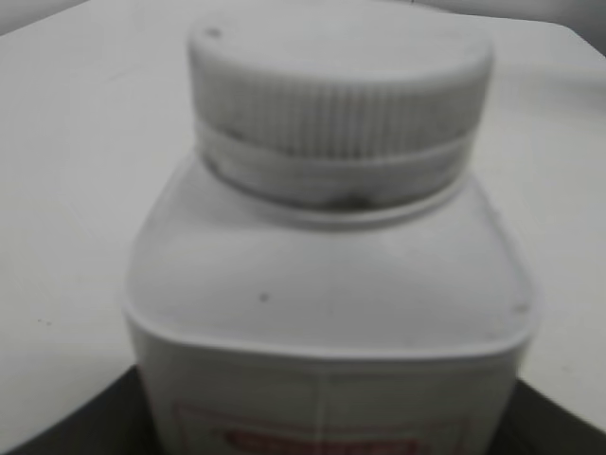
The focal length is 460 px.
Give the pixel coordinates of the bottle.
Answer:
(322, 283)

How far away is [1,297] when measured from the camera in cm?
16.8
